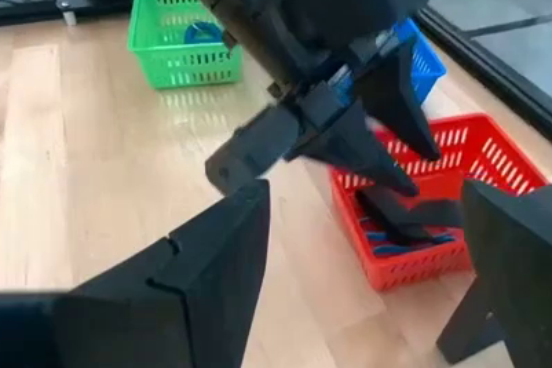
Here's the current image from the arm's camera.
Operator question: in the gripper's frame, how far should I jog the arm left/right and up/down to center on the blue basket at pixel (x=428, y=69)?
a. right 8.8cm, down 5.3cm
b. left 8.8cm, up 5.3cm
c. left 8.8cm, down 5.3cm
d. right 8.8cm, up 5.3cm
a
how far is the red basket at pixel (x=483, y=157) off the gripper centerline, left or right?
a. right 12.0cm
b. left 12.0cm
a
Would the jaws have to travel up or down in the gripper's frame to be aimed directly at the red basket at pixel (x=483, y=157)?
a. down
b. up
a
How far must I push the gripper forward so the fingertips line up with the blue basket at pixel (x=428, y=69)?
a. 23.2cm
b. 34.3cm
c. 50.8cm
b
